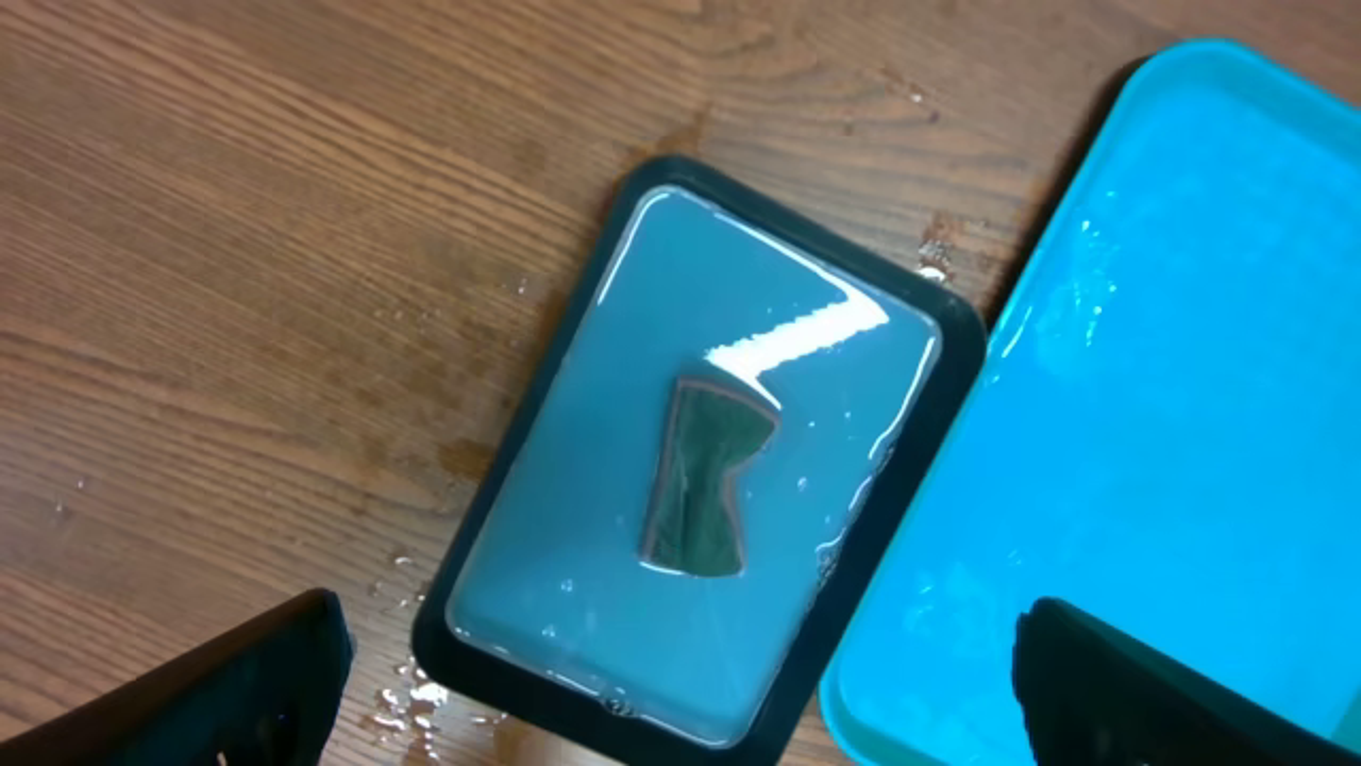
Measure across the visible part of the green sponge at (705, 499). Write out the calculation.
True size ≈ 9.6 cm
Edge pixels: (690, 572), (729, 389)
Apparent size = √((729 − 690)² + (572 − 389)²) = 187 px
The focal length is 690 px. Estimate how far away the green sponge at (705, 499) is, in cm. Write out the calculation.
Depth = focal length × true size / apparent size = 690 × 9.6 / 187 = 35.4 cm
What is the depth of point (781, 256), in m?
0.347
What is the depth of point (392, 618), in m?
0.358
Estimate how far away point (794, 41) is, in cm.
34.6
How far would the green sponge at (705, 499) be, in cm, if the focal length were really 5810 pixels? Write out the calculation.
Depth = focal length × true size / apparent size = 5810 × 9.6 / 187 = 298.3 cm
